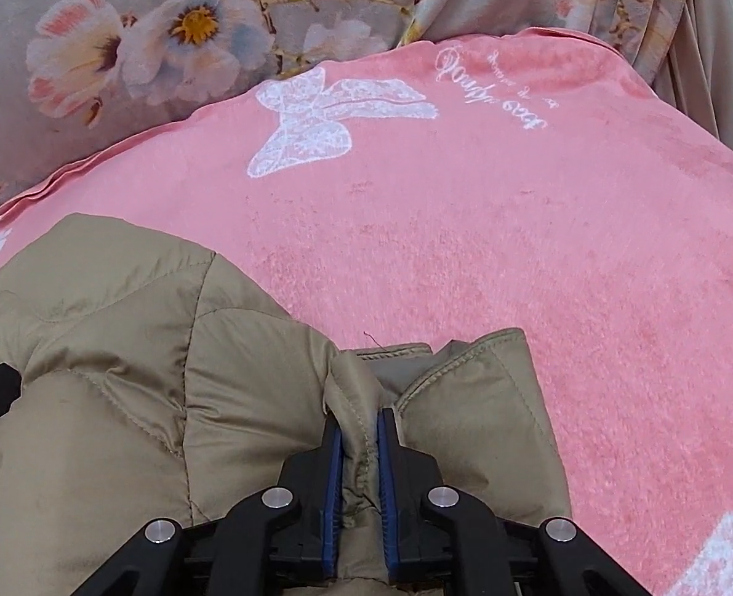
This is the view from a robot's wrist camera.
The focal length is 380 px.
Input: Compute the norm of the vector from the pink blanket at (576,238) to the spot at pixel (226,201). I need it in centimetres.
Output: approx. 28 centimetres
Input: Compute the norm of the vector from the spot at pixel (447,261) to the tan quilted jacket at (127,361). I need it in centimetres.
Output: approx. 17 centimetres
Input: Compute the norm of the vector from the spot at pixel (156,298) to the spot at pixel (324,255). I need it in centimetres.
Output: approx. 14 centimetres
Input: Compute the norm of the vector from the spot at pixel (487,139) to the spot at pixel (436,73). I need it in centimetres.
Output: approx. 26 centimetres
